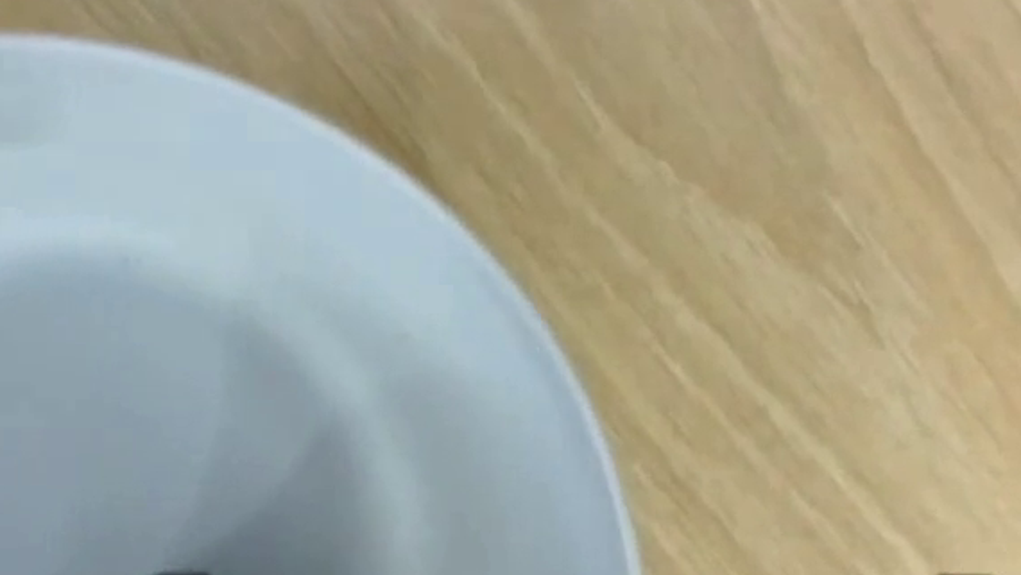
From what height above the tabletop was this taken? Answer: 23.0 cm.
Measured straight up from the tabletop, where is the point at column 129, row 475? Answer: 1.8 cm.
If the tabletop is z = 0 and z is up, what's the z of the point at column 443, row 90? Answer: 0.0 cm.
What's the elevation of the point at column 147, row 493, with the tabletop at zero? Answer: 1.8 cm.
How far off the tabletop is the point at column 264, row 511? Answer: 1.8 cm.
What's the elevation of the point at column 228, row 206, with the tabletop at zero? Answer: 3.3 cm.
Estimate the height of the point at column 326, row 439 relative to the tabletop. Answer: 2.0 cm.
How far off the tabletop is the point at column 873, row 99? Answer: 0.0 cm.
